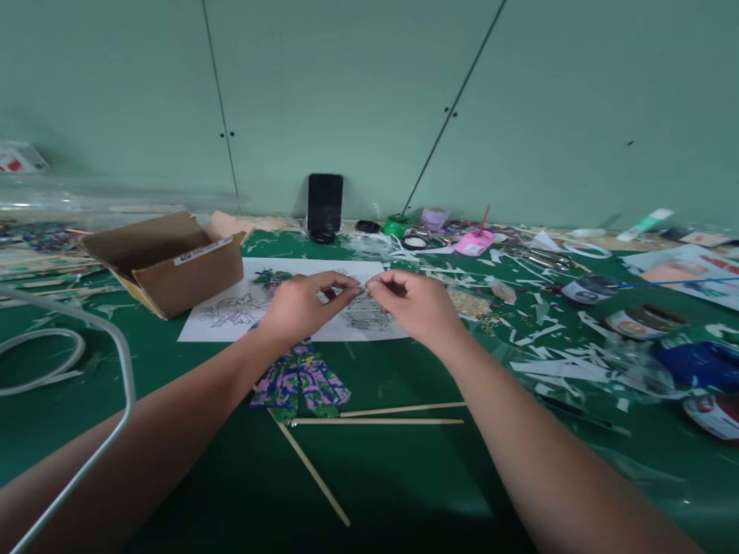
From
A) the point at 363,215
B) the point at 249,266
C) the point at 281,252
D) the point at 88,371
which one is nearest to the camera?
the point at 88,371

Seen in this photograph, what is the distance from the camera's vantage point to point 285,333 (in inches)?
9.06

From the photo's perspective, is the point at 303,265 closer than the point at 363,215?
Yes

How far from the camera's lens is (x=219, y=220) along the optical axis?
12.48 inches

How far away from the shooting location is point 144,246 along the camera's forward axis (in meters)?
0.25

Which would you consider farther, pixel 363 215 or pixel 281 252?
pixel 363 215

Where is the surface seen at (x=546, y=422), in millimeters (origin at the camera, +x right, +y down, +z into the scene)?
(128, 144, 218)

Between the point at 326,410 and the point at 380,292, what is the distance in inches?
6.37

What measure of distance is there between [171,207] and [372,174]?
0.45m

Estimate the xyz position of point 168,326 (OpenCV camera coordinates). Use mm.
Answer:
(-249, 82, 263)

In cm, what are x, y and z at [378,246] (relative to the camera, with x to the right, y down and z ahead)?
(1.5, -8.2, 53.2)

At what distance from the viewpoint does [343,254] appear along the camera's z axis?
0.48 metres

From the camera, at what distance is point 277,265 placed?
40.3 centimetres

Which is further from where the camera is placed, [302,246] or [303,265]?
[302,246]

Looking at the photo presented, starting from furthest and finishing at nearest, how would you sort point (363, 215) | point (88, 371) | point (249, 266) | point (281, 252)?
1. point (363, 215)
2. point (281, 252)
3. point (249, 266)
4. point (88, 371)

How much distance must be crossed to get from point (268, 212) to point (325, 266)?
0.28m

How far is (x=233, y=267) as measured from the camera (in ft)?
1.04

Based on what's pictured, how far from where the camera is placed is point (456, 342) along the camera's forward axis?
238mm

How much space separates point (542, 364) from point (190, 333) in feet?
1.44

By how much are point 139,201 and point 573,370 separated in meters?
0.83

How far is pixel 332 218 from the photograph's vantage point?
537 millimetres

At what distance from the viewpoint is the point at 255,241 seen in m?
0.46

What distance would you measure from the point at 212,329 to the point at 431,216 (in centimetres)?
56.1
